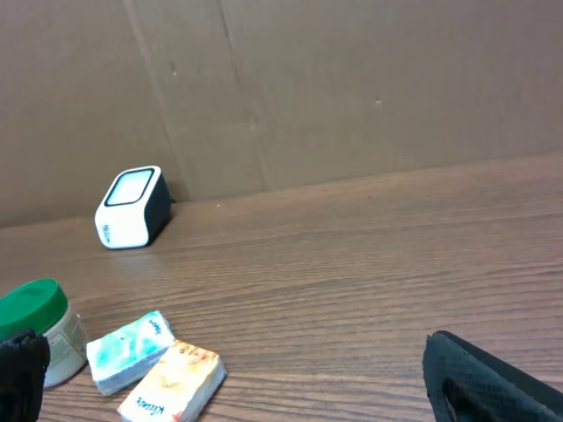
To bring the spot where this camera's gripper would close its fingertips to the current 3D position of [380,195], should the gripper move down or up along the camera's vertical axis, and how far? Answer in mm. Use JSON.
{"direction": "up", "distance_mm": 57}

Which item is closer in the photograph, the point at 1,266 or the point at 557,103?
the point at 557,103

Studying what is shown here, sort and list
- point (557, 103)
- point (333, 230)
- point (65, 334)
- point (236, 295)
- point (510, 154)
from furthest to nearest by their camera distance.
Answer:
point (510, 154), point (557, 103), point (333, 230), point (236, 295), point (65, 334)

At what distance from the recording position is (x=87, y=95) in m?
0.628

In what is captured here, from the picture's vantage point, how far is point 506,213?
0.456m

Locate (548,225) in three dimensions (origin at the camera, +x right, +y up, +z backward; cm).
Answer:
(27.5, -1.5, -42.2)

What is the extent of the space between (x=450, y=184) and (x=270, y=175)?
0.896ft

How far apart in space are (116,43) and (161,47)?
7.7cm

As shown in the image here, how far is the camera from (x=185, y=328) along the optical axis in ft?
1.263

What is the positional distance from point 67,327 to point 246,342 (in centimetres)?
17.1

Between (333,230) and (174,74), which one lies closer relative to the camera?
(333,230)

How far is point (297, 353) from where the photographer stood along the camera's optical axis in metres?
0.330

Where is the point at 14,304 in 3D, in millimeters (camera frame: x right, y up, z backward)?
(-249, -87, -330)

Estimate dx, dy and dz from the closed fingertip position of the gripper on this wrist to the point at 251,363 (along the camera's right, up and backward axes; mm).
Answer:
(-16, -98, -233)

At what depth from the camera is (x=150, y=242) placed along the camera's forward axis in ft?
1.883

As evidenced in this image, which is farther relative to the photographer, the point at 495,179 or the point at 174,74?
the point at 174,74

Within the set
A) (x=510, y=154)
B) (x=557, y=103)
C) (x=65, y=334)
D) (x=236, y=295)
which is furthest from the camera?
(x=510, y=154)

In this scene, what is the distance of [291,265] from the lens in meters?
0.447

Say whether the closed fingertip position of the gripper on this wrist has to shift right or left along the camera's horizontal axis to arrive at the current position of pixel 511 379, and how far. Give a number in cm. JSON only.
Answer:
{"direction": "right", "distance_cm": 5.0}

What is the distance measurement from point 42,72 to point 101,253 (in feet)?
1.116

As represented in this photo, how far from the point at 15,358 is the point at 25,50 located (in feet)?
2.371

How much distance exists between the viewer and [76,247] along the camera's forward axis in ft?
2.021

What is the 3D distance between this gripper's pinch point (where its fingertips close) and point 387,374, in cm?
23.8

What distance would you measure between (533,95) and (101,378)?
0.619 m

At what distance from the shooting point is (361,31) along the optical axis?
0.529m

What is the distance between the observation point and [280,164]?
2.095ft

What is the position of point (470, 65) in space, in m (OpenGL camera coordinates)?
(0.253, 0.196, -0.534)
